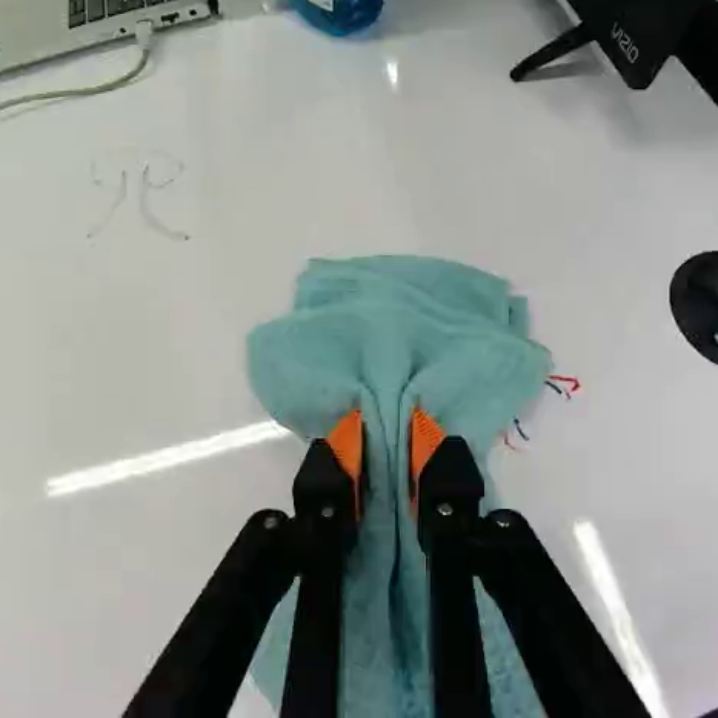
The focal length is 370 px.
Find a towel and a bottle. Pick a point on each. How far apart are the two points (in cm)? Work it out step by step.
Towel: at (383, 337), depth ≈ 20.9 cm
Bottle: at (339, 6), depth ≈ 29.8 cm
Gap across the image ≈ 28.2 cm
Depth gap = 29.8 - 20.9 = 8.9 cm
Total distance = √(gap across the image² + depth gap²) = √(28.2² + 8.9²) = 29.6 cm
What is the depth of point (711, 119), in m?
0.291
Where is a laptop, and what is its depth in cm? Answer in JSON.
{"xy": [31, 22], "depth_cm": 31.9}
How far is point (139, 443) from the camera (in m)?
0.215
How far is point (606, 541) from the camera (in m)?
0.198
